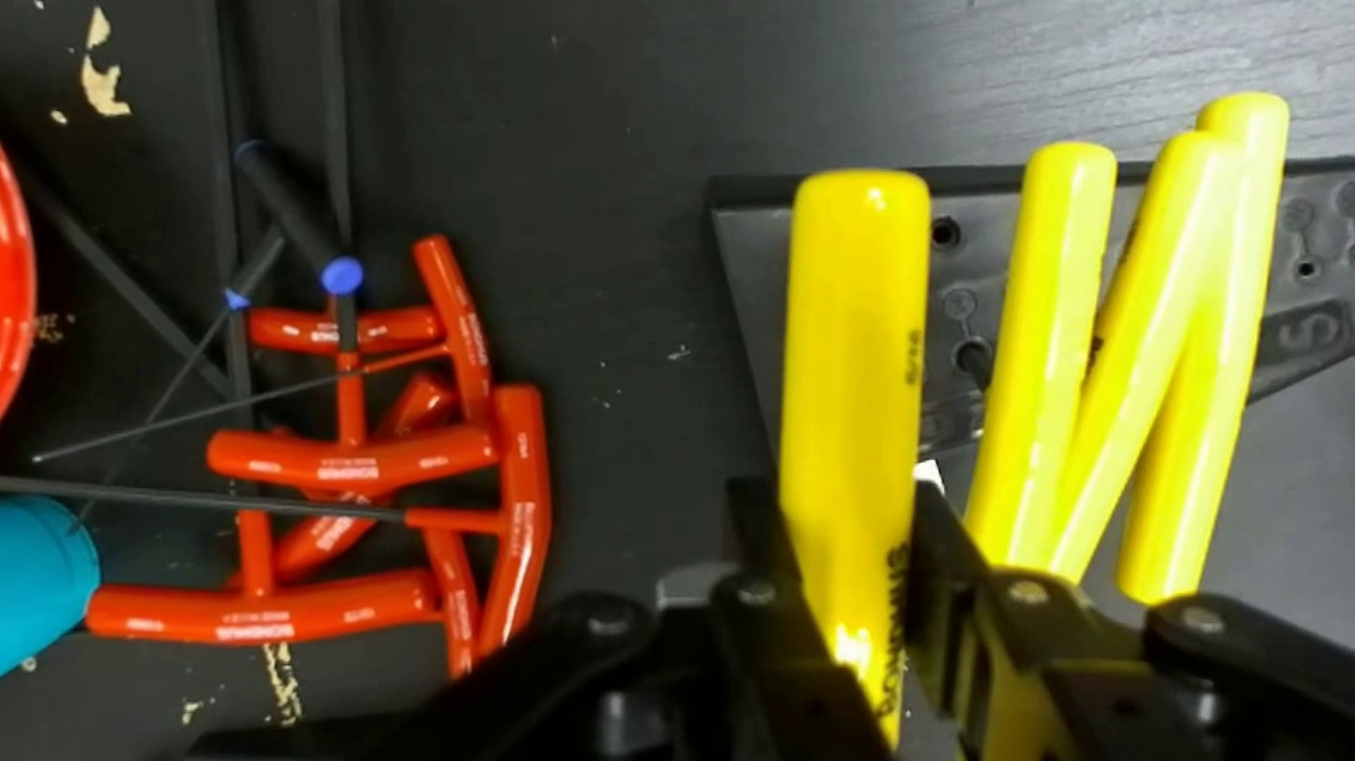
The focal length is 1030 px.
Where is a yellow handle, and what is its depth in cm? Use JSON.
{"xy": [861, 229], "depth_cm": 14.4}
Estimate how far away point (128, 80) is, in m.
0.390
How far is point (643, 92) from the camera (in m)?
0.353
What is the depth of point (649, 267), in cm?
36.3
